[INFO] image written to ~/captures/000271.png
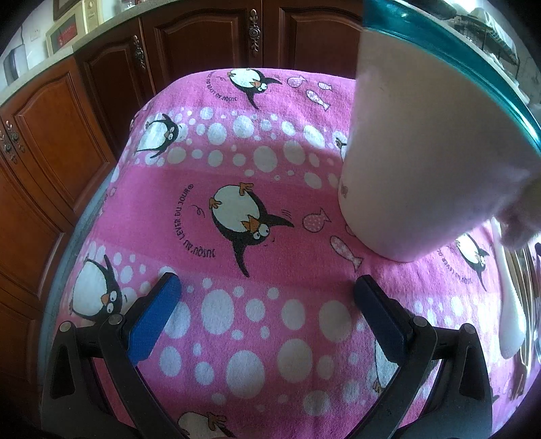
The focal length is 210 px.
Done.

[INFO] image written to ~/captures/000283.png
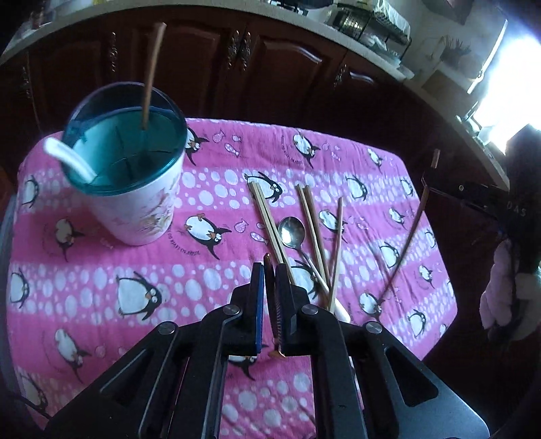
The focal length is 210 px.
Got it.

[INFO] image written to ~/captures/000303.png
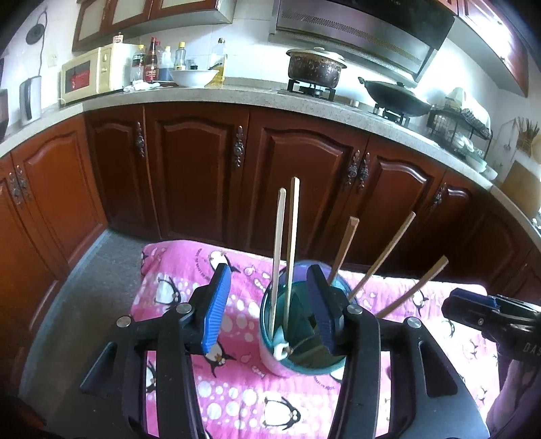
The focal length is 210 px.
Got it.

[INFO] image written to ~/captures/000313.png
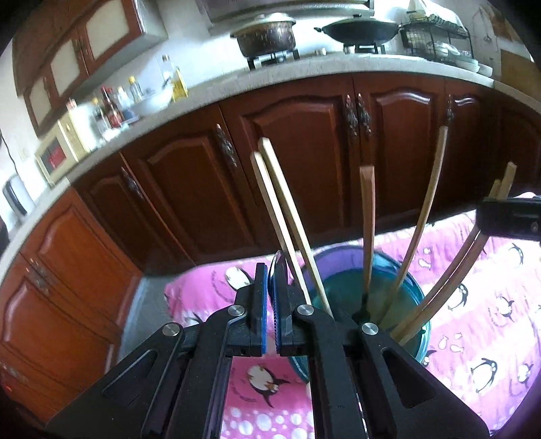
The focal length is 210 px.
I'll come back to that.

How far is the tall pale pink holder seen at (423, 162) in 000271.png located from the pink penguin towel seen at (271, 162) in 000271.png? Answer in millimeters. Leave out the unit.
109
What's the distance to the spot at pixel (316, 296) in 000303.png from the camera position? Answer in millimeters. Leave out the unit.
96
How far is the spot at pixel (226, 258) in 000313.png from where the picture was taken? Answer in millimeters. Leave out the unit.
958
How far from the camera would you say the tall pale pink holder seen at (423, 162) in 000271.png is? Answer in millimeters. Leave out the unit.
56
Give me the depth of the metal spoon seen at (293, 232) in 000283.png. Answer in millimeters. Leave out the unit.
275
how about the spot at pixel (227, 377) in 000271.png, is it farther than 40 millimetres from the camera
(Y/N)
Y.
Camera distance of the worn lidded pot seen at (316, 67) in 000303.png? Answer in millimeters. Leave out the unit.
605
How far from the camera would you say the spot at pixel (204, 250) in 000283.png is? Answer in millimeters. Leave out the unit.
228
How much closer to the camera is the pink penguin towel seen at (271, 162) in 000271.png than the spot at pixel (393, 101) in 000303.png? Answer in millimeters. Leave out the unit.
512
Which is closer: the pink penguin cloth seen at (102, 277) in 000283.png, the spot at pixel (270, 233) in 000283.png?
pink penguin cloth seen at (102, 277) in 000283.png
